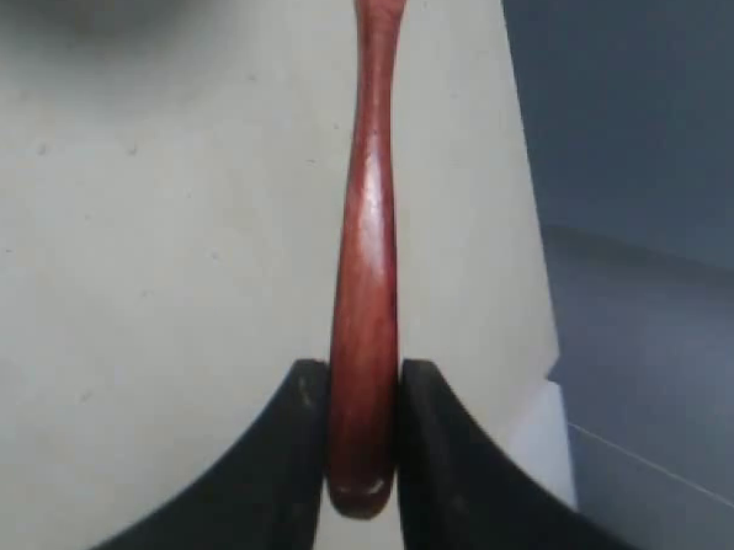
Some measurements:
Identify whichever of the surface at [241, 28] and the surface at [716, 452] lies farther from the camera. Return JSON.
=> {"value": "surface at [716, 452]"}
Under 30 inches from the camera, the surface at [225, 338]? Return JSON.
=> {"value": true}
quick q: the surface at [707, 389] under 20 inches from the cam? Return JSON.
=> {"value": false}
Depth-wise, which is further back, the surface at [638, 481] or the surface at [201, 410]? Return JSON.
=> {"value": "surface at [638, 481]"}
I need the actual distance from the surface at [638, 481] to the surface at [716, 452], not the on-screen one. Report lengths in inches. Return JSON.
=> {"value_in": 9.1}
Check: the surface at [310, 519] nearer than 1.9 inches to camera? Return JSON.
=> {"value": false}
